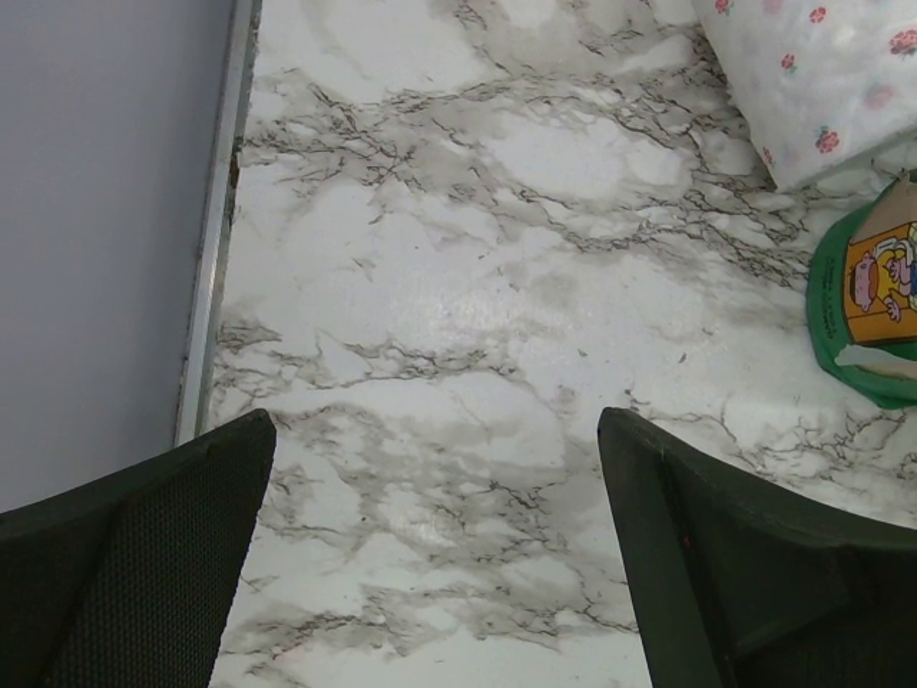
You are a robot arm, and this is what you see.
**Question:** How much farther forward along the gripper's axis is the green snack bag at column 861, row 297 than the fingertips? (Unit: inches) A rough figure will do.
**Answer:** Around 4 in.

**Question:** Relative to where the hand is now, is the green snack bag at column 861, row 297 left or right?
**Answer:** Right.

